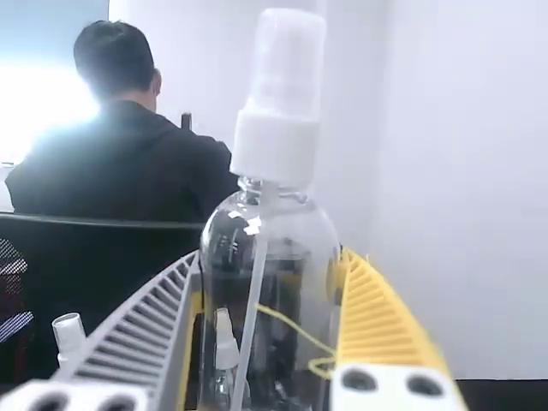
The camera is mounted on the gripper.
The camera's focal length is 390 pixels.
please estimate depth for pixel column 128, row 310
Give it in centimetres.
9.7 cm

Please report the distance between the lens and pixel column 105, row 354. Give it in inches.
3.3 in

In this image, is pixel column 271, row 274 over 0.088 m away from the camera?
yes

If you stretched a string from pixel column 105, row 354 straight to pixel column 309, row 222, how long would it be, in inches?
2.4 in

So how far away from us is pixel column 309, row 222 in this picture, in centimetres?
11.4 cm

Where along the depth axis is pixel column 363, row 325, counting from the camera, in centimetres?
9.4 cm

